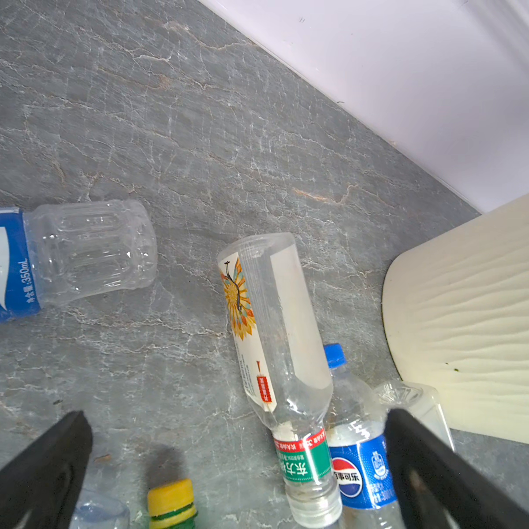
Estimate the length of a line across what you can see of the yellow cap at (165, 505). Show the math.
Physical size: about 2.9 cm
Edge pixels: (149, 511), (194, 497)
Size in the image = sqrt((194 - 149)^2 + (511 - 497)^2) = 47 px
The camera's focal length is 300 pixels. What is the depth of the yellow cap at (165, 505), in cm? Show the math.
Distance = focal length * physical size / size in the image = 300 * 2.9 / 47 = 18.5 cm
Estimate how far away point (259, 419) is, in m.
0.260
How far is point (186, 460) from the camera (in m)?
0.226
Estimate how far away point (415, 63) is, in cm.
43.2
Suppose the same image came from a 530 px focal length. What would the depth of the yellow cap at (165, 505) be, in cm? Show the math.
Distance = focal length * physical size / size in the image = 530 * 2.9 / 47 = 32.7 cm
